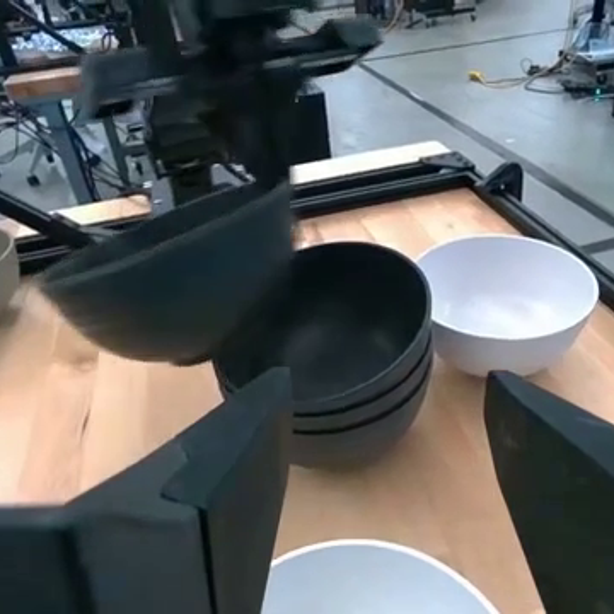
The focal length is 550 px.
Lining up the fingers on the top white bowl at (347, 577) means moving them 0.9 centimetres to the left and 16.8 centimetres down.
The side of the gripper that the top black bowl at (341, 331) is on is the left.
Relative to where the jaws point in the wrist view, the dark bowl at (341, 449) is 14.1 centimetres down.
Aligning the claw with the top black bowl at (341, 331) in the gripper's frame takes 1.2 centimetres to the left and 11.5 centimetres down.
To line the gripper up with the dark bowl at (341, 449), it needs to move 1.2 centimetres to the left.
